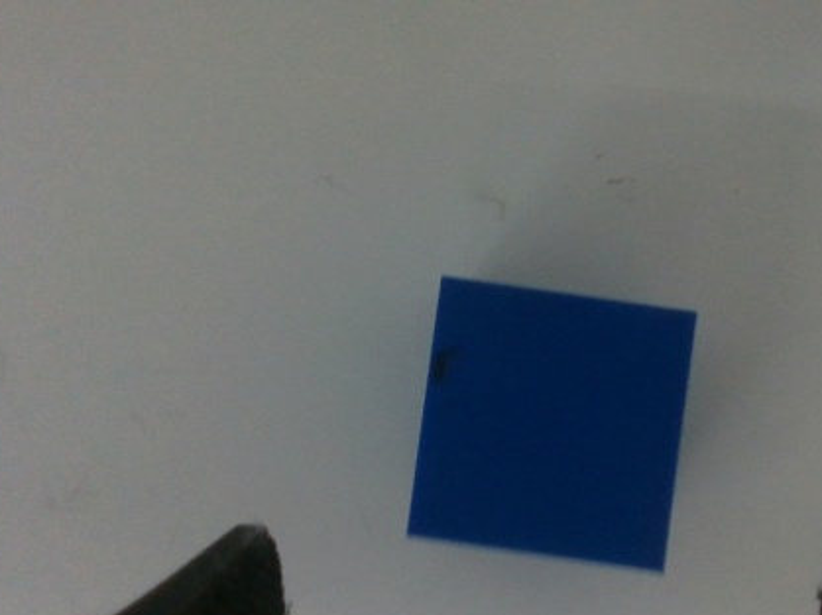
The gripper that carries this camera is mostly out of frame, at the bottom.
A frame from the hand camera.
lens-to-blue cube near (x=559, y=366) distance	172 mm
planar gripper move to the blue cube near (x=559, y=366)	Right: 5 mm, then up: 11 mm
